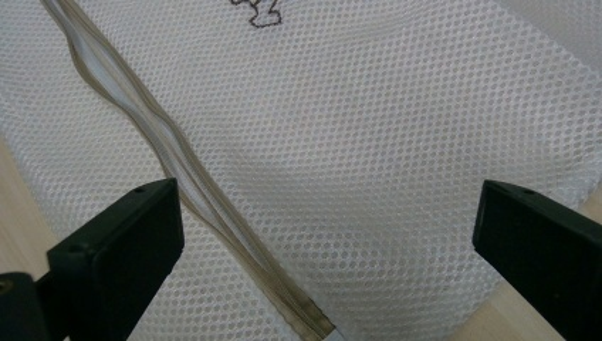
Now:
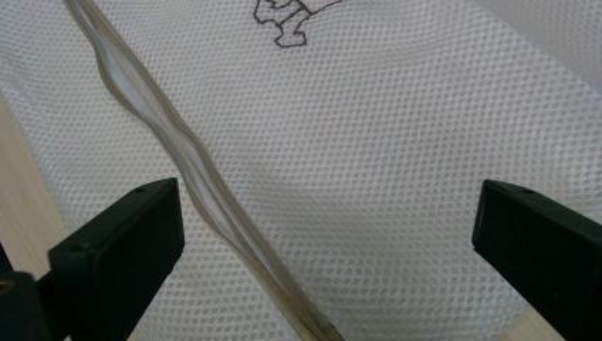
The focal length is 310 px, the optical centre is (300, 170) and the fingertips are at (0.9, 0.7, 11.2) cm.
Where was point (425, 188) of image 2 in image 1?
[404, 161]
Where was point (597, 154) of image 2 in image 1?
[576, 119]
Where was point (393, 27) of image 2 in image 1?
[369, 2]
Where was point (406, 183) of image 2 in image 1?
[385, 158]
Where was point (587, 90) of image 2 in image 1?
[564, 54]
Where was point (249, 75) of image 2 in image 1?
[225, 56]
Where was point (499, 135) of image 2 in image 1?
[477, 105]
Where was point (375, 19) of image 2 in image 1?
out of view
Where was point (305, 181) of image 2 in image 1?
[284, 159]
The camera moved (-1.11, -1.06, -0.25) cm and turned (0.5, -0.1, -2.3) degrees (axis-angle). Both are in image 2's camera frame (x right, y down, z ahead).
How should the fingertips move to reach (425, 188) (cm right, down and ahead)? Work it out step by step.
Same point in image 1: (404, 161)
Lens distortion: small
With the camera's turn undone = (404, 161) rotated by (-0.5, 0.1, 2.3) degrees = (405, 168)
Shift in x = 405 − 425 = -20 px
Pixels from centre = 405 − 300 = 105 px
Depth = (focal length × move right − pixels from centre × move ahead) / shift = (310 × (-1.11) − 105 × (-0.25)) / (-20) = (-344.1 − (-26.25)) / (-20) = -317.85 / (-20) = 15.9 cm
Right of the camera = (x − centre x) × depth / focal length = (425 − 300) × 15.9 / 310 = 6.4 cm
Down from the camera = (y − centre y) × depth / focal length = (188 − 170) × 15.9 / 310 = 0.9 cm
Offset = (right, down, depth) − fingertips = (6.4, 0.9, 15.9) − (0.9, 0.7, 11.2) = (5.5, 0.2, 4.7) cm
Would closing now pinch that exact spot? no
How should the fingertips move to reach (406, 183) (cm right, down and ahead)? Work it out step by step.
Same point in image 1: (385, 158)
Lens distortion: small
With the camera's turn undone = (385, 158) rotated by (-0.5, 0.1, 2.3) degrees = (386, 164)
Shift in x = 386 − 406 = -20 px
Pixels from centre = 386 − 300 = 86 px
Depth = (focal length × move right − pixels from centre × move ahead) / shift = (310 × (-1.11) − 86 × (-0.25)) / (-20) = (-344.1 − (-21.5)) / (-20) = -322.6 / (-20) = 16.1 cm
Right of the camera = (x − centre x) × depth / focal length = (406 − 300) × 16.1 / 310 = 5.5 cm
Down from the camera = (y − centre y) × depth / focal length = (183 − 170) × 16.1 / 310 = 0.7 cm
Offset = (right, down, depth) − fingertips = (5.5, 0.7, 16.1) − (0.9, 0.7, 11.2) = (4.6, 0.0, 4.9) cm
Would closing now pinch that exact spot? no
